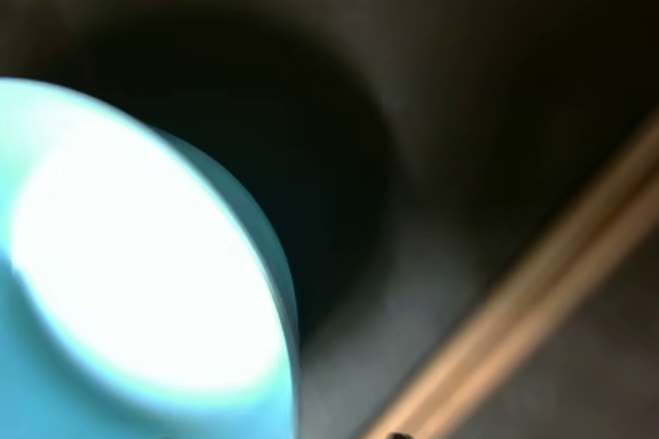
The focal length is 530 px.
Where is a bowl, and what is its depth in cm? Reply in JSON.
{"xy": [38, 324], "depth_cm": 16.6}
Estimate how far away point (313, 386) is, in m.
0.15
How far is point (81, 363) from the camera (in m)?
0.17
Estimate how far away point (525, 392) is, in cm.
13.7
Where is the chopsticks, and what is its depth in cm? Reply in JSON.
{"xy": [538, 308], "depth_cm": 12.9}
